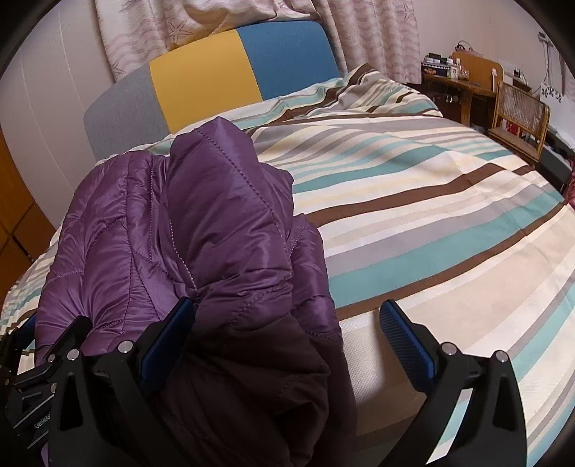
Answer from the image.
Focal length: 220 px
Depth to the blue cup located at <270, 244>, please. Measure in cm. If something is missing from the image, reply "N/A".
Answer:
N/A
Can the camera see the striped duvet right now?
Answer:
yes
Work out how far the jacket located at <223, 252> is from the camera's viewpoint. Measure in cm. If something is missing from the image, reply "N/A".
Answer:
Approximately 9.9 centimetres.
